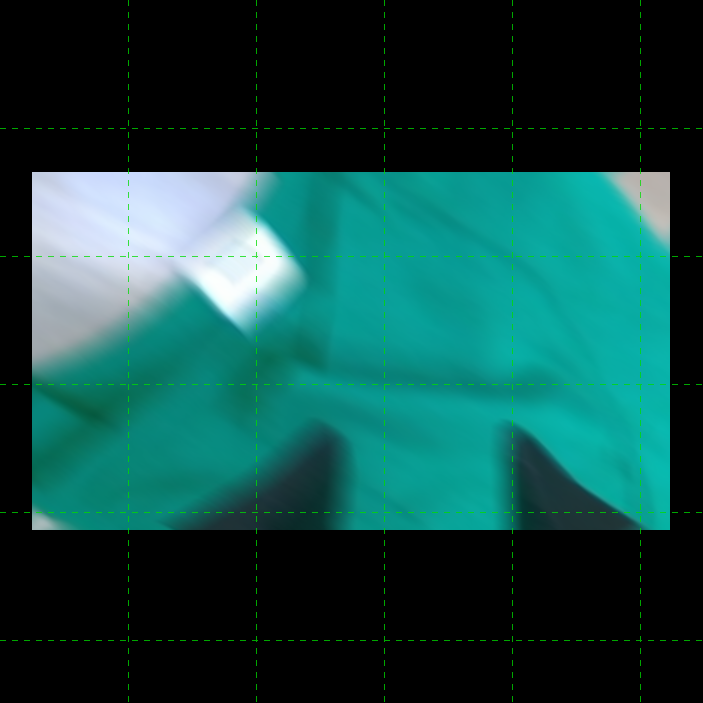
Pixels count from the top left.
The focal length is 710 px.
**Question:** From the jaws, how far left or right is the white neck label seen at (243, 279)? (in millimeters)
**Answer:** 70 millimeters to the left.

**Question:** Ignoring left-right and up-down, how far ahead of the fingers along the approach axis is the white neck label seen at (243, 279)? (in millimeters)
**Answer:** ~108 millimeters.

